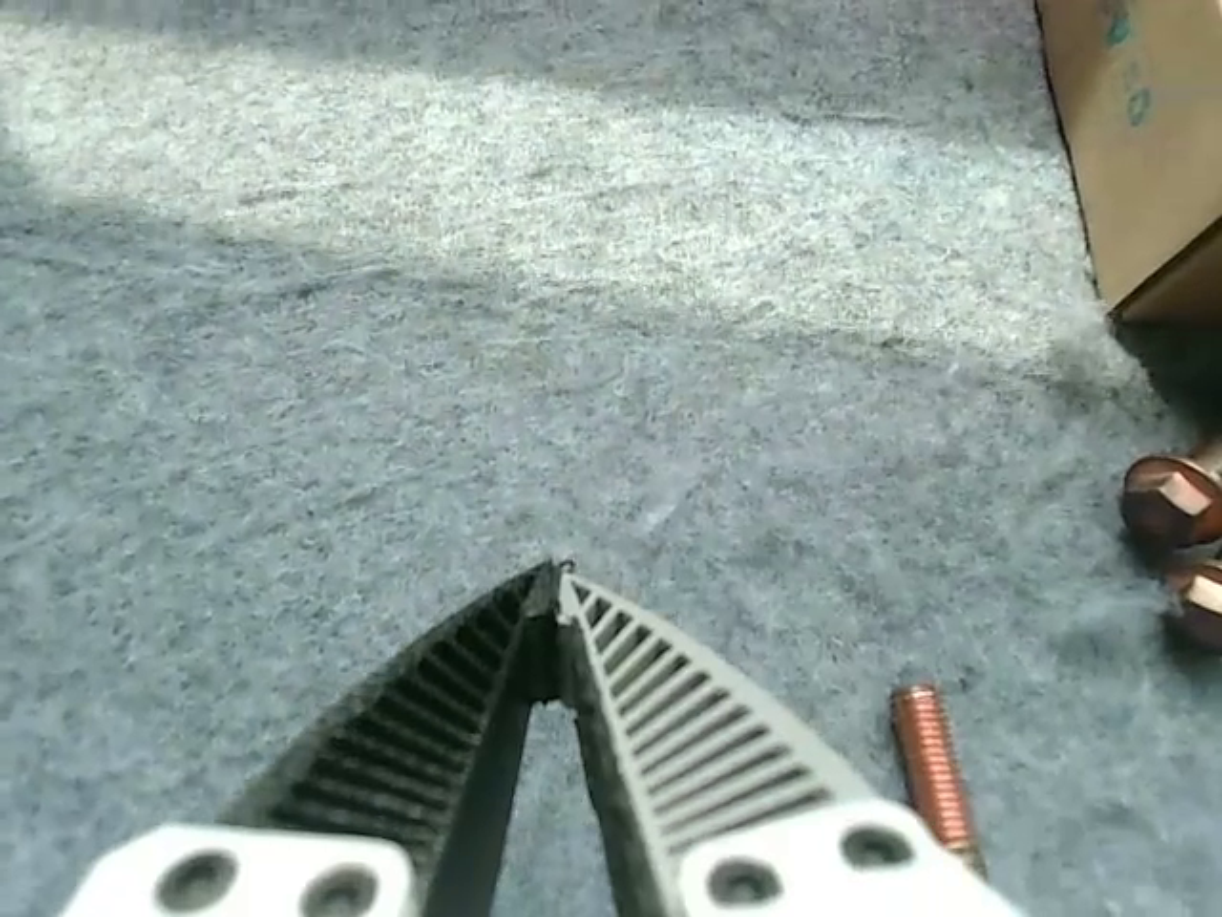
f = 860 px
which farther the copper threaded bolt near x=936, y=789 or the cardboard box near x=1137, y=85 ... the cardboard box
